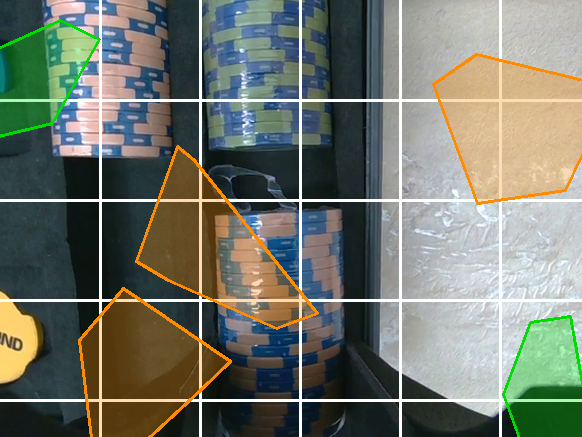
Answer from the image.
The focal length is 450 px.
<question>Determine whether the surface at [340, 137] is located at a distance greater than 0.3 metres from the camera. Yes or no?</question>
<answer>No.</answer>
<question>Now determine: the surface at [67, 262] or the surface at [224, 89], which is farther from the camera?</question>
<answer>The surface at [67, 262].</answer>
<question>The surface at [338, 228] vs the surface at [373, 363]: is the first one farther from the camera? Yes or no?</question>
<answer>Yes.</answer>
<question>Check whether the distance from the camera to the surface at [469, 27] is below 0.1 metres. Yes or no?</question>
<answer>No.</answer>
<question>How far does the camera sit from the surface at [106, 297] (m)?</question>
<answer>Around 0.179 metres.</answer>
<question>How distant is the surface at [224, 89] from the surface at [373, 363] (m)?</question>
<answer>Around 0.086 metres.</answer>
